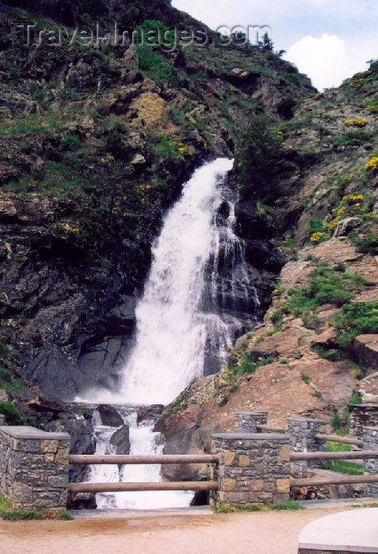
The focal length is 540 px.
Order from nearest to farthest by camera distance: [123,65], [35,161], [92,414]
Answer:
[92,414] < [35,161] < [123,65]

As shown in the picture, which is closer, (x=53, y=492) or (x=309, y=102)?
(x=53, y=492)

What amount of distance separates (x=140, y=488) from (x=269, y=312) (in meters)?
17.5

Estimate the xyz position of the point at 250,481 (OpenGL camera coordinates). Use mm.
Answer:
(1090, -3658, -9712)

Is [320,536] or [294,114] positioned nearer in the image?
[320,536]

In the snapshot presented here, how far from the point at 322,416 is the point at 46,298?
53.6 feet

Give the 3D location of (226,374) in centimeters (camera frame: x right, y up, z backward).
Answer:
(154, -403, -2238)

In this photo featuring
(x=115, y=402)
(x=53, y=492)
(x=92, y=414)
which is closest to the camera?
(x=53, y=492)

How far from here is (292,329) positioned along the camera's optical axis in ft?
74.4

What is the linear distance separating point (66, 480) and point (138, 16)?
62372 mm

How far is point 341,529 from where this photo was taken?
5872 mm

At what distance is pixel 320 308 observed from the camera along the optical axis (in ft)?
76.6

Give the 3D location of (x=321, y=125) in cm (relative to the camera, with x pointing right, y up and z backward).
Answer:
(1105, 1260, -4481)

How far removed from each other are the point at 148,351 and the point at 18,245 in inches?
350

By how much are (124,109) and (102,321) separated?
19.4 m

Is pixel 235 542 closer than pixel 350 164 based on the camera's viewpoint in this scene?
Yes

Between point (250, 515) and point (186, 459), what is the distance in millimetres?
1415

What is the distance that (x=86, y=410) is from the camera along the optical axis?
70.3 ft

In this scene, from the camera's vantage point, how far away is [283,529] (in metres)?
8.50

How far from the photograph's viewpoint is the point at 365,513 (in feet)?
21.5

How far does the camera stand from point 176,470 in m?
17.8

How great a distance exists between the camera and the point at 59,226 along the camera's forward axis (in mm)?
29874

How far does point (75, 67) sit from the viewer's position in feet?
141
